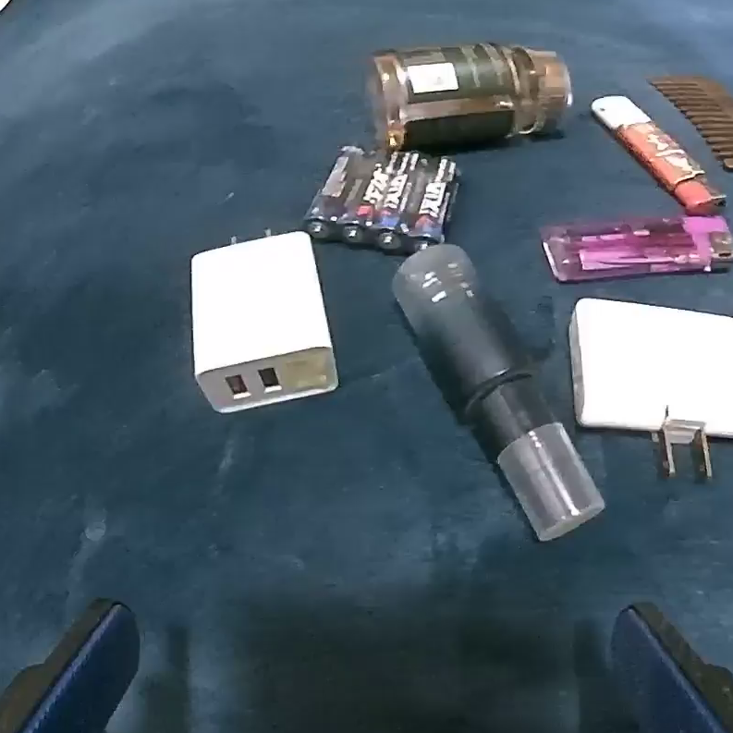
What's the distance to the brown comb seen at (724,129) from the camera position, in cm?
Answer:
~22.1 cm
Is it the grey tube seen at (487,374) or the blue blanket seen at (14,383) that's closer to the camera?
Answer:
The grey tube
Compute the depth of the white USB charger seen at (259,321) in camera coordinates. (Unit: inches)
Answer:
~6.2 in
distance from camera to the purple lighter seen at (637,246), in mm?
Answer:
~184 mm
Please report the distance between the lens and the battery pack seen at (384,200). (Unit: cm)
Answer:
~19.4 cm
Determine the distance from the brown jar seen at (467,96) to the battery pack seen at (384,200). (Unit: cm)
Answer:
~6.0 cm
